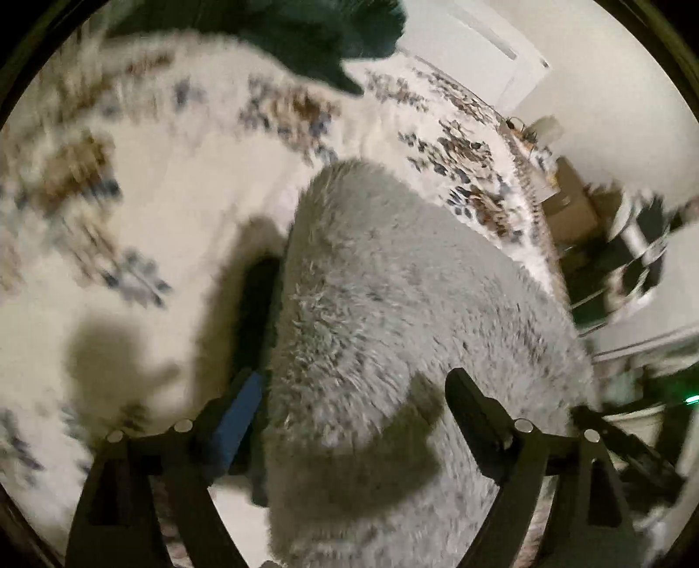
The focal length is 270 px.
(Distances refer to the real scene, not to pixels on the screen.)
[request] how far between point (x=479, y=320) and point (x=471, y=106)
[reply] approx. 107.6 cm
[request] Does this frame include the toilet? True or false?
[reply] false
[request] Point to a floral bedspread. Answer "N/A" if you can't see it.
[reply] (x=166, y=184)
